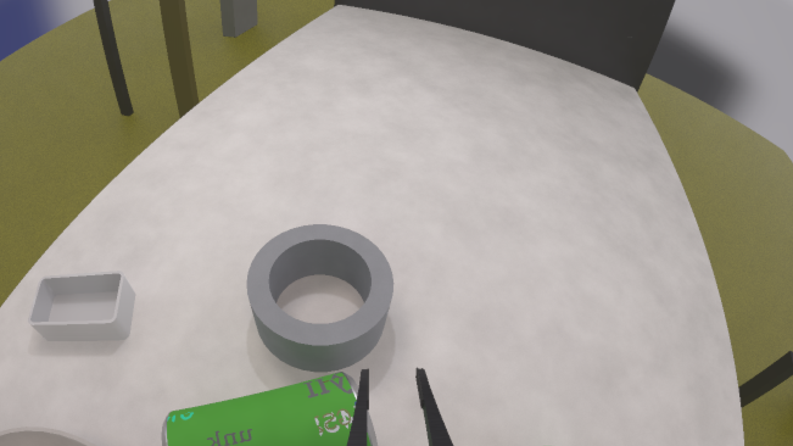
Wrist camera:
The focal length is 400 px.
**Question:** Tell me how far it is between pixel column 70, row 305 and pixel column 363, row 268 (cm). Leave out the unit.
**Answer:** 27.3

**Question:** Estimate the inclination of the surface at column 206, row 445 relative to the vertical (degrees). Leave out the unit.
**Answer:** 88

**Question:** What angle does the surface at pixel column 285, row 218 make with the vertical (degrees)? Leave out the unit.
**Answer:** 90

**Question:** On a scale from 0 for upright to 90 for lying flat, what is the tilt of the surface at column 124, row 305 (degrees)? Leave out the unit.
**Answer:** 1

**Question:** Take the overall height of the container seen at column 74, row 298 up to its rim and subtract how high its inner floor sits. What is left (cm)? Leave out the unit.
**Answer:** 2.6

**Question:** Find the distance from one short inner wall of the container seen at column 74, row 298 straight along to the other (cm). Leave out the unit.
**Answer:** 8.8

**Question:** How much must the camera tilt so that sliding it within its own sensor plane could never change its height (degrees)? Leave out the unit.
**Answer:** 44

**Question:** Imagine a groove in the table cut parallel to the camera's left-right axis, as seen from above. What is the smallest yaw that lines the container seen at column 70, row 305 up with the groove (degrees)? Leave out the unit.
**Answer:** 14

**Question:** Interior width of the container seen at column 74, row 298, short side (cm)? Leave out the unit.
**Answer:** 4.6

